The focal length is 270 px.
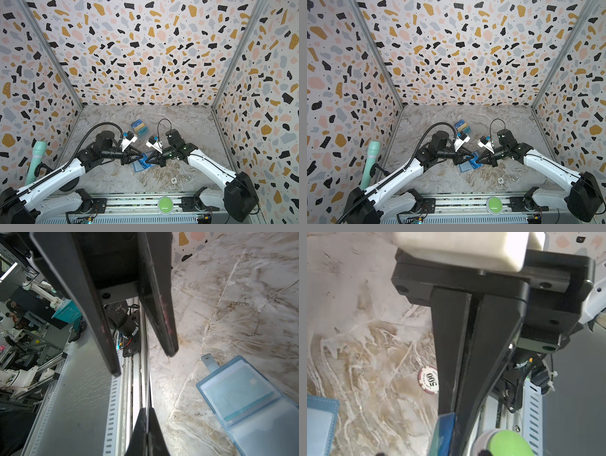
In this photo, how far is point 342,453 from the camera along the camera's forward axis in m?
0.290

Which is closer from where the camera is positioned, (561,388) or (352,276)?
(352,276)

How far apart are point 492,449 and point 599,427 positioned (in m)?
0.300

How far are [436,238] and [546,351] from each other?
0.433ft

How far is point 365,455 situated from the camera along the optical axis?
0.988 ft

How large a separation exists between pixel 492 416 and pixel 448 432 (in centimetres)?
30.5

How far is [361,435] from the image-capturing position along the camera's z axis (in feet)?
1.009

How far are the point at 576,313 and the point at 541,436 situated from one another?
14.21 inches

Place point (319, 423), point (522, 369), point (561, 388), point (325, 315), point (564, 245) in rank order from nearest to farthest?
1. point (319, 423)
2. point (325, 315)
3. point (522, 369)
4. point (561, 388)
5. point (564, 245)

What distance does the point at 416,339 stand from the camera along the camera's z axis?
41.2cm

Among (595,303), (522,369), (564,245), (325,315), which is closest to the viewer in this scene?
(325,315)

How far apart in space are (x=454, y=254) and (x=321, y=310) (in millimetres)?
337

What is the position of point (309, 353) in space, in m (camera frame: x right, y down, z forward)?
(-0.181, 0.010, 0.314)

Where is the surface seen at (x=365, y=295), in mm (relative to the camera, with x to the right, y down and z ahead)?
(-142, -70, 397)

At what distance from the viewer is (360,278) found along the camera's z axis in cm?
40.6

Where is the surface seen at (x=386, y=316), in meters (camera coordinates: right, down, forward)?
(-0.109, -0.040, 0.401)

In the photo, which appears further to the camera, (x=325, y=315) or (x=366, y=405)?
(x=325, y=315)

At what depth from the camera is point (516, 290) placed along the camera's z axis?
129 millimetres

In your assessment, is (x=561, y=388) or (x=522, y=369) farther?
(x=561, y=388)

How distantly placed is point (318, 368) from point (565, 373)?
0.476 m

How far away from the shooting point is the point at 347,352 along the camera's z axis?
1.120 ft

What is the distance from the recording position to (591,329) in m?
0.706

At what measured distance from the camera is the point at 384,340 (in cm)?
37.9
